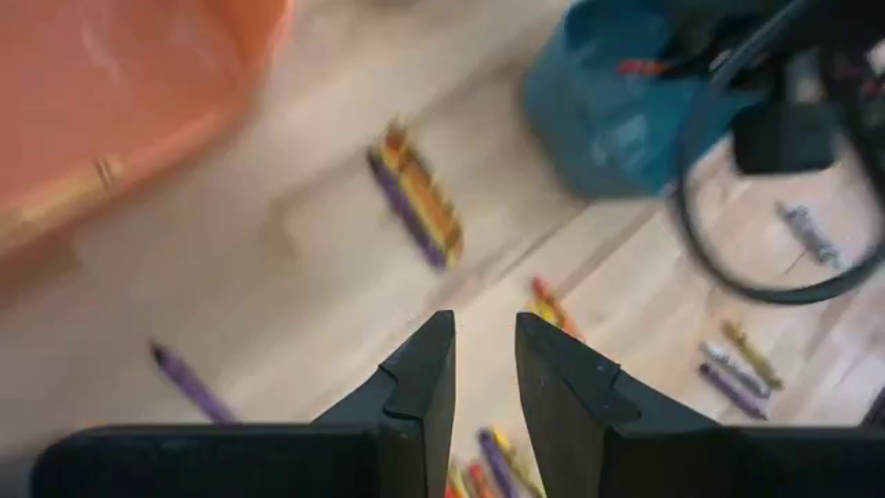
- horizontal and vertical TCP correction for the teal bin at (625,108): 14 centimeters right, 4 centimeters up
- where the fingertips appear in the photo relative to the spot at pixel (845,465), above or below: above
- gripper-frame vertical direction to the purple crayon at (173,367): down
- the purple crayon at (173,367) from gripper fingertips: 22 centimeters
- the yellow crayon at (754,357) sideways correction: 27 centimeters right
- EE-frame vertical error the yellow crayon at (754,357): 18 centimeters down
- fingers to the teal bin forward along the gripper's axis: 30 centimeters
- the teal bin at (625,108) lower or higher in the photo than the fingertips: higher
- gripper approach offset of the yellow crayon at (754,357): 26 centimeters
